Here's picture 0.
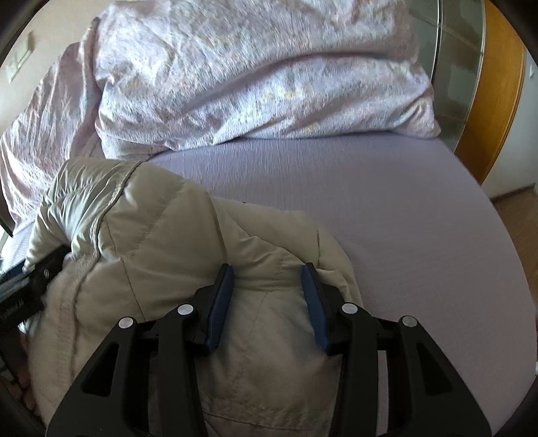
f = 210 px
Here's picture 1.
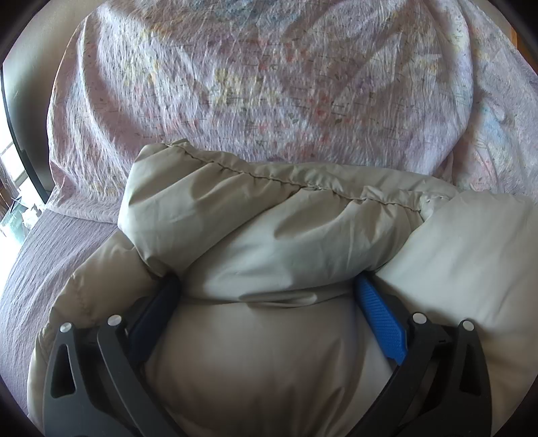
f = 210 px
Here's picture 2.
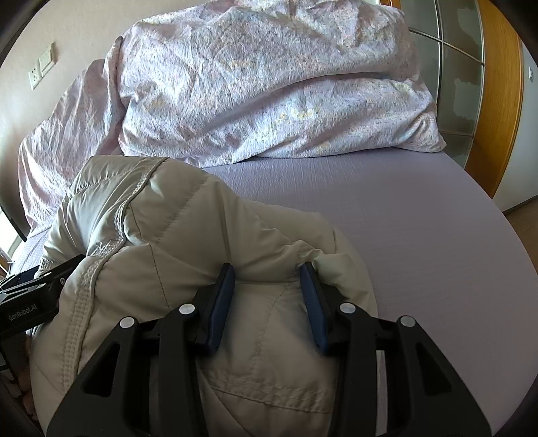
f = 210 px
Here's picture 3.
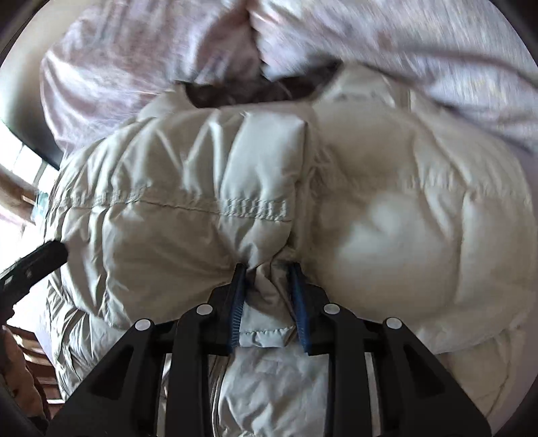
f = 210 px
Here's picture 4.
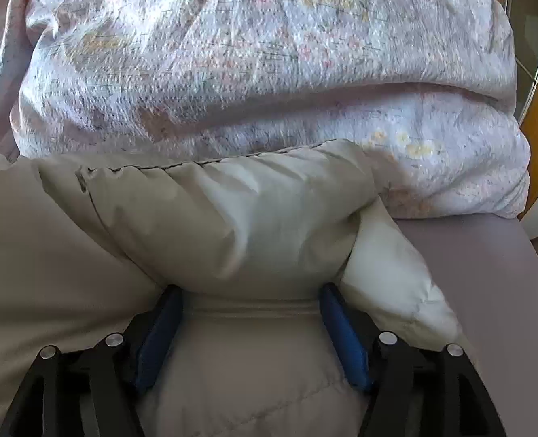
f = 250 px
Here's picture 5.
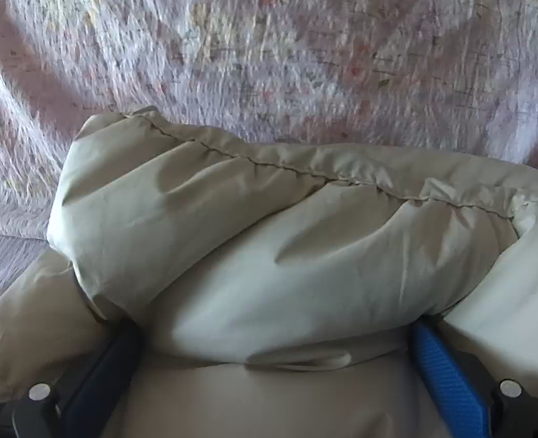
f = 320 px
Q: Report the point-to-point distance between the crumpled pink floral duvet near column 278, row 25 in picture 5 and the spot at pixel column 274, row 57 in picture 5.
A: 1.4cm
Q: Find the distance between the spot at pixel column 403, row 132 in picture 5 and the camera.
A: 13.6cm
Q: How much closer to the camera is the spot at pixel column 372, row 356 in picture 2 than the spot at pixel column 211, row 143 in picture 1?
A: 9.7cm
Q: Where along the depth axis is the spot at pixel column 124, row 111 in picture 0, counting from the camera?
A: 19.0cm
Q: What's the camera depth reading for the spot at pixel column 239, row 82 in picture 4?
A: 13.8cm
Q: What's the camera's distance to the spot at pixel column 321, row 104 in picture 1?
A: 11.7cm
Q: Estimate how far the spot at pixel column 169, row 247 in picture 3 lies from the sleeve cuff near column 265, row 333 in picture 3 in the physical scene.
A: 7.1cm
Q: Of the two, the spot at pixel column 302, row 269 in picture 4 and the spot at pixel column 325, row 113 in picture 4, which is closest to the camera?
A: the spot at pixel column 302, row 269 in picture 4
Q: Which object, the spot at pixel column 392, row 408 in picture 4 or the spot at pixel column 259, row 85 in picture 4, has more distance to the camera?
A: the spot at pixel column 259, row 85 in picture 4
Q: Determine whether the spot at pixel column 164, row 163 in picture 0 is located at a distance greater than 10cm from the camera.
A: yes
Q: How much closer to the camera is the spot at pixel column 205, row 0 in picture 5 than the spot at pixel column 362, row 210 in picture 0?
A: 8.5cm
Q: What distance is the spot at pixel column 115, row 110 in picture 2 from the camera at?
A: 23.7cm
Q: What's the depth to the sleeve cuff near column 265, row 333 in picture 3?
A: 9.3cm
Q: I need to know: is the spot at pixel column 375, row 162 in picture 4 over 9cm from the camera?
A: yes
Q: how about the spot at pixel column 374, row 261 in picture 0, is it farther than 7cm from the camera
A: yes
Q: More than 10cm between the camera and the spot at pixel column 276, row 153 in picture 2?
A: yes
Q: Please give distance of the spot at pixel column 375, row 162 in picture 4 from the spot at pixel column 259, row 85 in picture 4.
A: 10.5cm
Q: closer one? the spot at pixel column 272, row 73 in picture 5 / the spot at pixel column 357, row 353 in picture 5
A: the spot at pixel column 357, row 353 in picture 5
